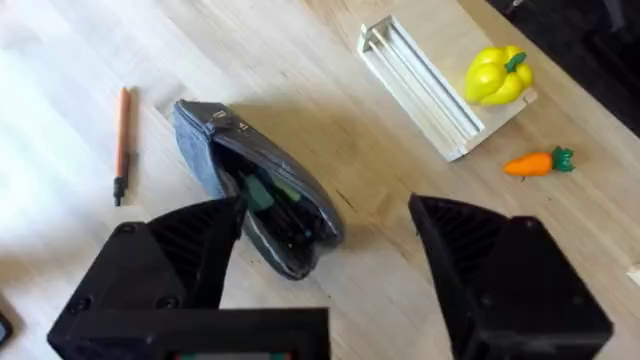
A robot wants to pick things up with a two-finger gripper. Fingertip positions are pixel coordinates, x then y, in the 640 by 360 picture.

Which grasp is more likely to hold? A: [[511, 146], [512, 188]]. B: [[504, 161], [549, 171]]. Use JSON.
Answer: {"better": "A", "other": "blocked"}

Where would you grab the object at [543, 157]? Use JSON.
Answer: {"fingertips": [[520, 147], [523, 185]]}

